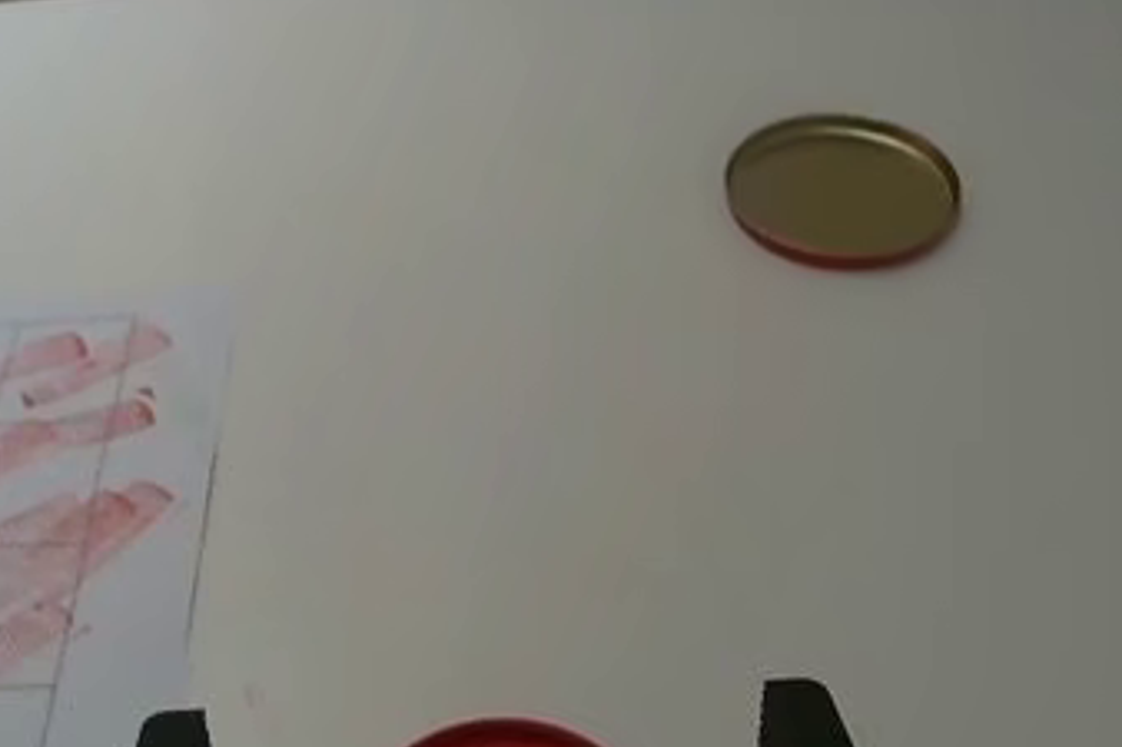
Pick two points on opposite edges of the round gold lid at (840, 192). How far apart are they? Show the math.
Physical size ~ 6.7 cm
Opposite edges: (728, 192), (961, 192)
Size in pixels = 961 - 728 = 233 px
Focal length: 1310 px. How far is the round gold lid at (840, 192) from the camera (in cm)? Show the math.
Distance from the camera = focal length * physical size / size in pixels = 1310 * 6.7 / 233 = 37.7 cm
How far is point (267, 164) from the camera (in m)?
0.411
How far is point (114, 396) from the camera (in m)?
0.352
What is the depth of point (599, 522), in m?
0.318
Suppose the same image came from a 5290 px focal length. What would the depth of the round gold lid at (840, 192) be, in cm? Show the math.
Distance from the camera = focal length * physical size / size in pixels = 5290 * 6.7 / 233 = 152.1 cm
